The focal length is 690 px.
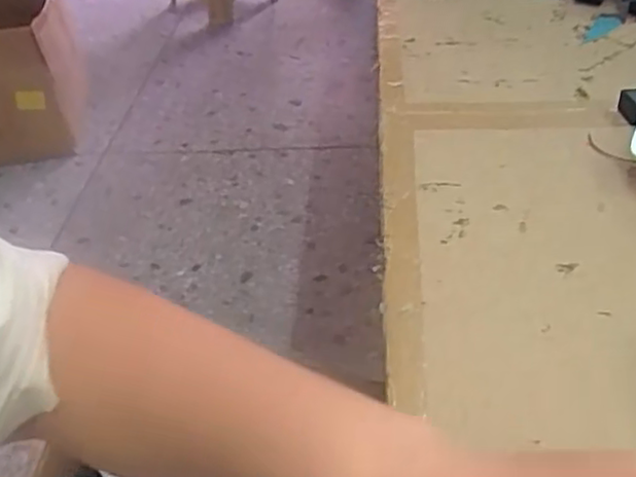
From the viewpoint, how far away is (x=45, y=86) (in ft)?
5.63

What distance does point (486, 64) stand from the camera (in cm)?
60.2

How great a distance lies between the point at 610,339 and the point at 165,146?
5.212 feet

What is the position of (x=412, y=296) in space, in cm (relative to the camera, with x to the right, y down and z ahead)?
(5.4, 3.3, 39.7)

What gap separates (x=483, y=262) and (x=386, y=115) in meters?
0.18

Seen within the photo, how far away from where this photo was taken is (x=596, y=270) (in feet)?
1.33

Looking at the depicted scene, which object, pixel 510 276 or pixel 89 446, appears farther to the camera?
pixel 510 276

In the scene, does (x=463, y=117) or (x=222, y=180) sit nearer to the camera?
(x=463, y=117)

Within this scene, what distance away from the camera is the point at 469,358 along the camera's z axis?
1.209ft

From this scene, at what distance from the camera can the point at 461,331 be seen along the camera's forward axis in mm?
379

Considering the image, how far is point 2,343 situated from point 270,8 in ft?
7.41

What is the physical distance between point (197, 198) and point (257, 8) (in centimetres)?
96.6

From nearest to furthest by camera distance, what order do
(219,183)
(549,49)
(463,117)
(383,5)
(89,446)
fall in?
(89,446), (463,117), (549,49), (383,5), (219,183)

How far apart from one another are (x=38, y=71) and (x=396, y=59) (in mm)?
1338

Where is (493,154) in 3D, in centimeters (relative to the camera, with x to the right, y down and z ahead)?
(12.8, -6.1, 49.9)

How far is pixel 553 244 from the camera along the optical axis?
424 millimetres

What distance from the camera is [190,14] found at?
96.53 inches

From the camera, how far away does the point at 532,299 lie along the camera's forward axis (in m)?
0.39

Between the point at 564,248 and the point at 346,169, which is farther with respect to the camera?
the point at 346,169

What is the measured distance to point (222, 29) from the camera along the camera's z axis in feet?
7.86

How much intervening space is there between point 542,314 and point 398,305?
0.08m

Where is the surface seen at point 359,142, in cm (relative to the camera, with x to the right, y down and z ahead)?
(10.7, -24.6, 175.1)

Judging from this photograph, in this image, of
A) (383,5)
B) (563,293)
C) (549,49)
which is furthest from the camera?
(383,5)
